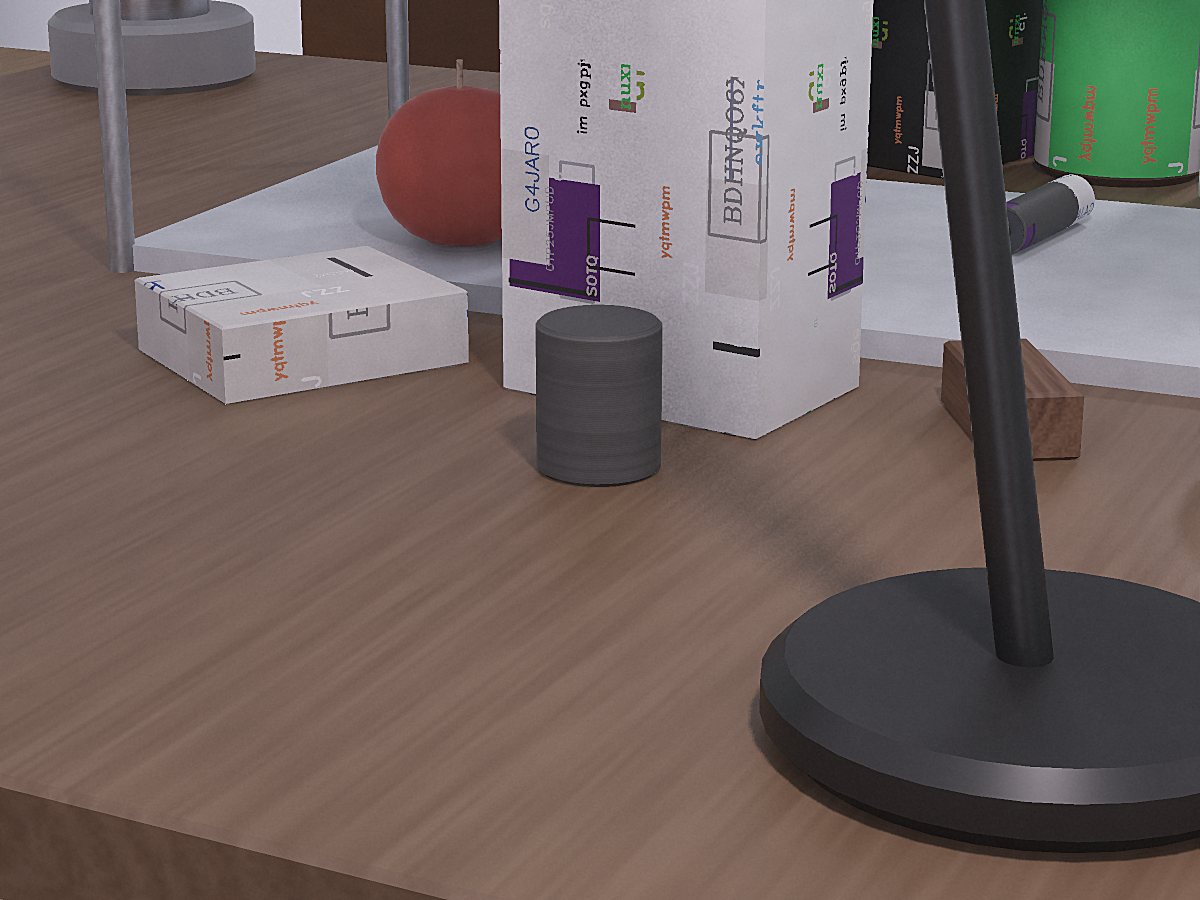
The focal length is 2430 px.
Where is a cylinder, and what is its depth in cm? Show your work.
Pixel: (598, 395)
Edges: (599, 305), (599, 486)
Span in the image = 486 - 305 = 181 px
Physical span ≈ 5.2 cm
Depth = focal length * physical span / span in the image = 2430 * 5.2 / 181 = 69.8 cm
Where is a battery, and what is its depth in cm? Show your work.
Pixel: (1048, 210)
Edges: (1036, 189), (1057, 231)
Span in the image = sqrt((1057 - 1036)^2 + (231 - 189)^2) = 47 px
Physical span ≈ 1.7 cm
Depth = focal length * physical span / span in the image = 2430 * 1.7 / 47 = 87.9 cm
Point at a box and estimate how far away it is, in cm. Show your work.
Pixel: (301, 323)
Edges: (139, 347), (467, 301)
Span in the image = sqrt((467 - 139)^2 + (347 - 301)^2) = 331 px
Physical span ≈ 10.9 cm
Depth = focal length * physical span / span in the image = 2430 * 10.9 / 331 = 80.0 cm
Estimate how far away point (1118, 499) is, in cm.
66.3
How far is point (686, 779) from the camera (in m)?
0.50
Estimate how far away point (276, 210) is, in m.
0.95
